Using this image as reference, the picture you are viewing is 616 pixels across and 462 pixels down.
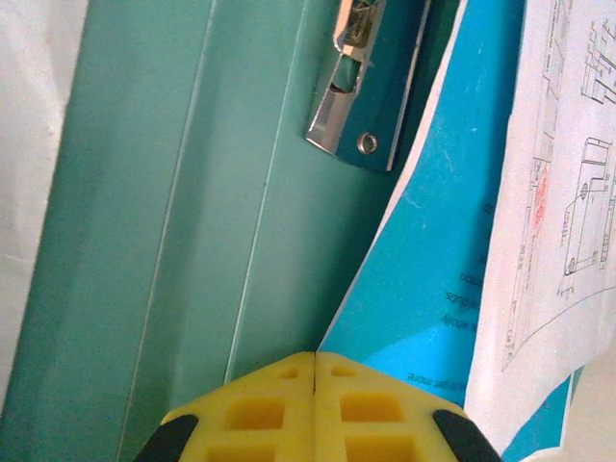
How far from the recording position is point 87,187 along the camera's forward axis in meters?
0.07

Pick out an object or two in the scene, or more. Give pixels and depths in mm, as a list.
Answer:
- light-blue sheet (453, 241): 114 mm
- metal clip (351, 87): 92 mm

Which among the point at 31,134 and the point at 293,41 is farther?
the point at 293,41

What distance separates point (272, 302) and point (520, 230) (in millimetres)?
95

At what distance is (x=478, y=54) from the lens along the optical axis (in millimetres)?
106

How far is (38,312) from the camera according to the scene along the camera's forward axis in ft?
0.21

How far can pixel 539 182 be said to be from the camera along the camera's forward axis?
0.14m

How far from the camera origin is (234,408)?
68mm

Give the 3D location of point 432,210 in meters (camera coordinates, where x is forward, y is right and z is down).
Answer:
(0.108, 0.036, -0.006)

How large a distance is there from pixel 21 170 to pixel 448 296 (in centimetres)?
11.0

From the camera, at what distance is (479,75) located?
10.8cm

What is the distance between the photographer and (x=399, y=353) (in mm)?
111

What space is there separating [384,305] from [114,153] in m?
0.08

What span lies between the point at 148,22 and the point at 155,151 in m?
0.02

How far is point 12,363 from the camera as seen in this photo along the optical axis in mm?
64

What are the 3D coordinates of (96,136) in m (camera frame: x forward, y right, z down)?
(0.066, -0.037, -0.017)

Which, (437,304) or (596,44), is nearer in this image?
(437,304)

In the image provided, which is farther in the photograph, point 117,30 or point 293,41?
point 293,41
